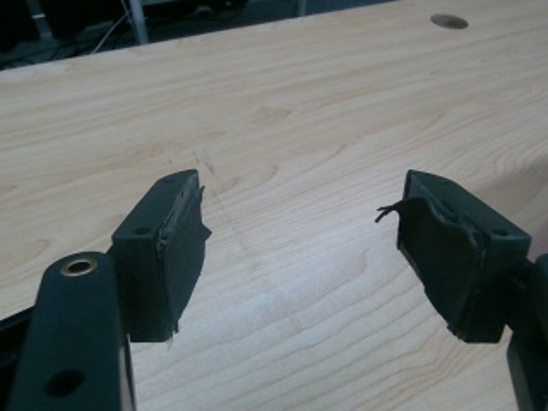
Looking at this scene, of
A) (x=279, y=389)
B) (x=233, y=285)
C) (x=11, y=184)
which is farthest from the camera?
(x=11, y=184)

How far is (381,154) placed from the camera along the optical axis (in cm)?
30.8

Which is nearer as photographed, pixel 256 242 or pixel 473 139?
pixel 256 242

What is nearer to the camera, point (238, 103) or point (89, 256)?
point (89, 256)

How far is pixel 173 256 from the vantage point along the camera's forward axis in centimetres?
8.0

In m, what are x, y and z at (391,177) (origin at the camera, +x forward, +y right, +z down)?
(0.291, 0.092, -0.022)

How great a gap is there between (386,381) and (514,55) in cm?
42.8

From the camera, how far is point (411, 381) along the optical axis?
18.9 cm

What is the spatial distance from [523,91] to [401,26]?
17.5 centimetres

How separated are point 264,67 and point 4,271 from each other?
297 millimetres

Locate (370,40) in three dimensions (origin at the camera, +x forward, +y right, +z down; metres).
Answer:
(0.448, 0.117, -0.200)

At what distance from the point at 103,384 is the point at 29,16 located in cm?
213.7

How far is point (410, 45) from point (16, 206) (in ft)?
1.423

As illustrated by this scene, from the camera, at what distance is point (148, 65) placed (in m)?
0.391

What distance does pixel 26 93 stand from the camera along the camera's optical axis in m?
0.353

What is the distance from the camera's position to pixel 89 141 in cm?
30.8

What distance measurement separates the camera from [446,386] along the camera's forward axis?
0.188 metres

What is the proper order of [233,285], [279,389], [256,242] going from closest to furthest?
[279,389] < [233,285] < [256,242]

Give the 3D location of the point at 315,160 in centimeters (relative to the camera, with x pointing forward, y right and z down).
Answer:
(30.1, 3.4, -3.7)

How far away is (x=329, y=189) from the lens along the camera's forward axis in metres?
0.279

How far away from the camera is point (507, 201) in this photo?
10.92 inches

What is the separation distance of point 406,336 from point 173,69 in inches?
13.18

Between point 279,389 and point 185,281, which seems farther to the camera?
point 279,389
